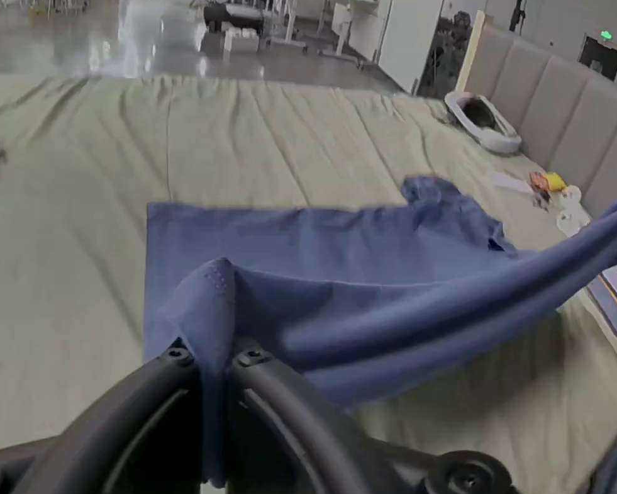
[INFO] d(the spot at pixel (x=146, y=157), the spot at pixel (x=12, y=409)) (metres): 0.453
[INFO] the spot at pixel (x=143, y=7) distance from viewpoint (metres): 4.122
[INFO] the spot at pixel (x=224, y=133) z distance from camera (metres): 0.682
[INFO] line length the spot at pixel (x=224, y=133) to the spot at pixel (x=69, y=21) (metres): 4.581
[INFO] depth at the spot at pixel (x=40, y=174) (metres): 0.442
